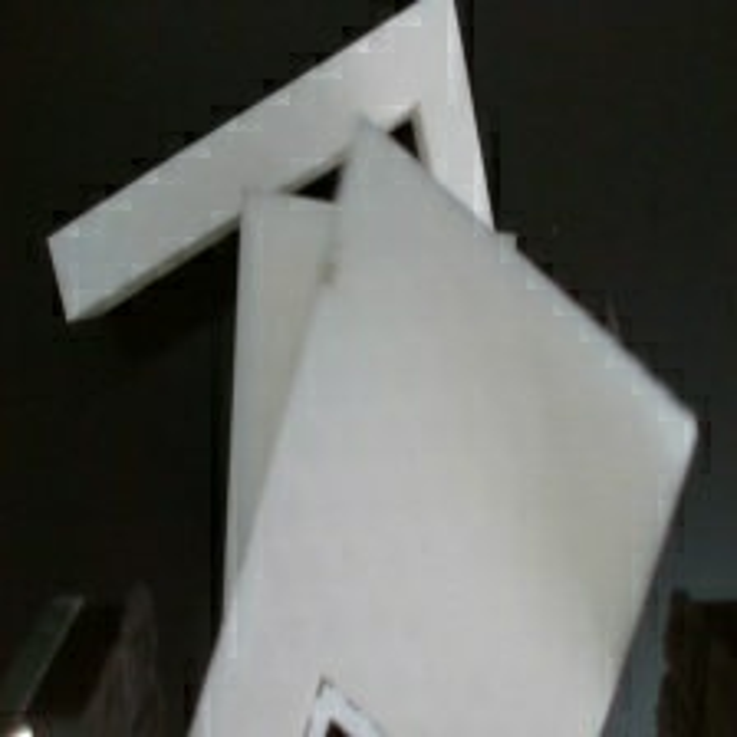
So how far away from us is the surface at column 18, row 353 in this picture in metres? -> About 0.239 meters.
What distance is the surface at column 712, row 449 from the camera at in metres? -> I'd estimate 0.252 meters.
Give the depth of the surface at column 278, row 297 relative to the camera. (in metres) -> The camera is 0.107 meters from the surface at column 278, row 297.
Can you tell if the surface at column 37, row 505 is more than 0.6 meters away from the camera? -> no
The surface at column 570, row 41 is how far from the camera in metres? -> 0.238 meters or so.
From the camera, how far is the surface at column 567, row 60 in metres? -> Close to 0.239 meters.
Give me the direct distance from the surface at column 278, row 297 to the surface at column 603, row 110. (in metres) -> It's about 0.193 meters.
